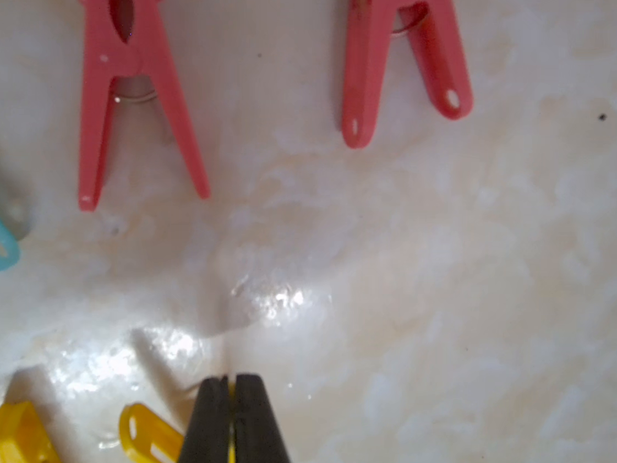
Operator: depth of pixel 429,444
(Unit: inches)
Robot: Around 6 inches.
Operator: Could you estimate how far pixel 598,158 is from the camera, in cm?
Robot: I'd estimate 13 centimeters.
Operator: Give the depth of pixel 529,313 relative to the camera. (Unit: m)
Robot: Roughly 0.15 meters from the viewpoint.
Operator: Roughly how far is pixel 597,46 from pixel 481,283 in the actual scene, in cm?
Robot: Estimated: 7 centimeters.
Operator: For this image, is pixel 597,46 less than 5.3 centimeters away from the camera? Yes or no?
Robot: No.
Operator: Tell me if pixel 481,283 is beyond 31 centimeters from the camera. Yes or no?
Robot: No.
